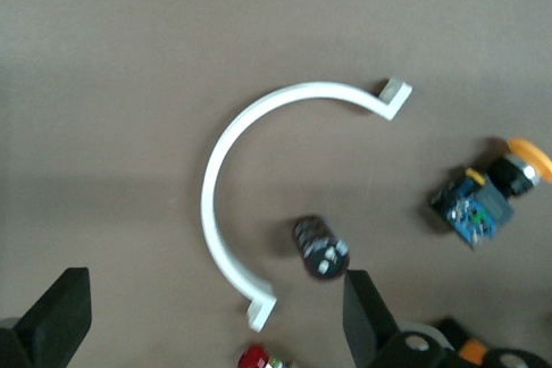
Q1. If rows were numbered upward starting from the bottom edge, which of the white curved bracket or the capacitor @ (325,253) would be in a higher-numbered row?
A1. the white curved bracket

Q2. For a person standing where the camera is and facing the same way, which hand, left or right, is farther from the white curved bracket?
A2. left

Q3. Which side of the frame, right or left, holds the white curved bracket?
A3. right

